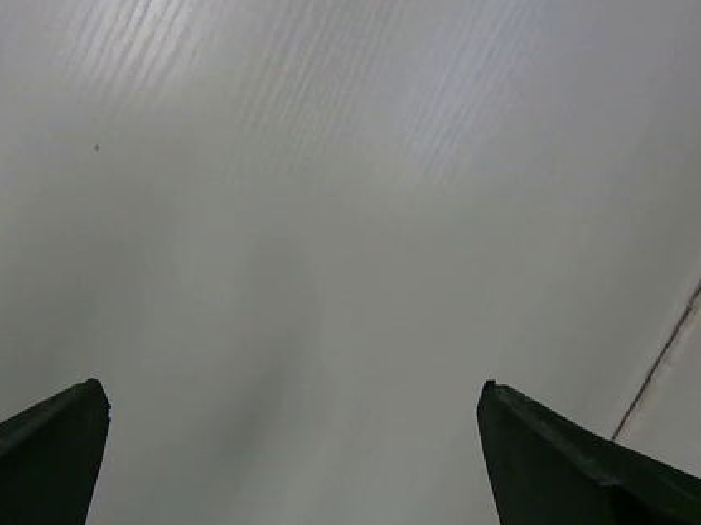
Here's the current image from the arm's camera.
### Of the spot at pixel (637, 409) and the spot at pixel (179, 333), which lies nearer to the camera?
spot at pixel (179, 333)

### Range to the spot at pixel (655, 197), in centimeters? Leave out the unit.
34.9

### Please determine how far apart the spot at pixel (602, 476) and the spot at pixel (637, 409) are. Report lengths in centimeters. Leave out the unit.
32.1

